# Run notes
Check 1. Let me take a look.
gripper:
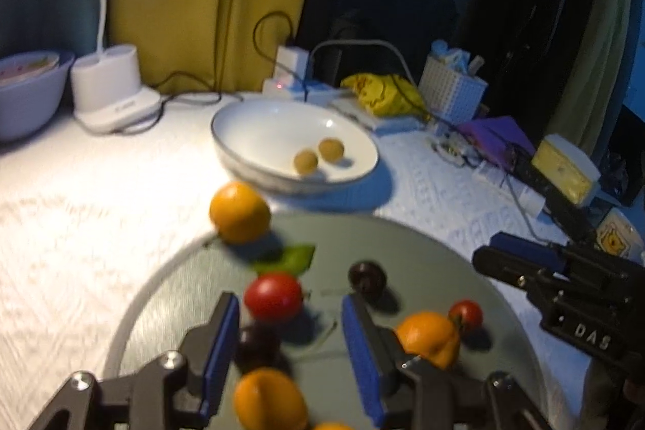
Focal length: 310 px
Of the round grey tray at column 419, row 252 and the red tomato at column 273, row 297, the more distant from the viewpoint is the round grey tray.
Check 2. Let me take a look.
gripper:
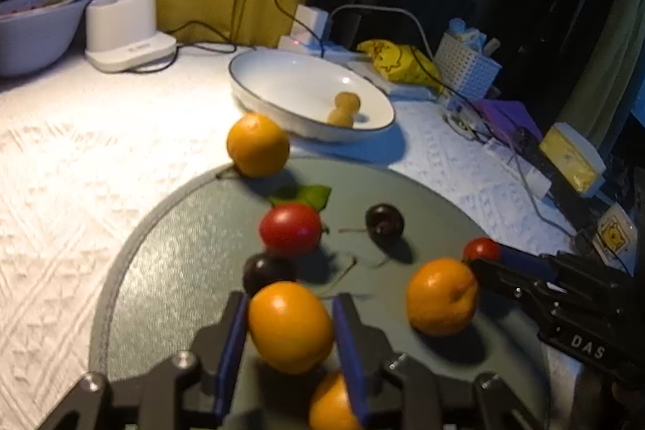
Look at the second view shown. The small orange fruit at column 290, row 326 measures 30 mm across.
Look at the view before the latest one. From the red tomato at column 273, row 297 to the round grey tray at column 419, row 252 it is 151 mm.
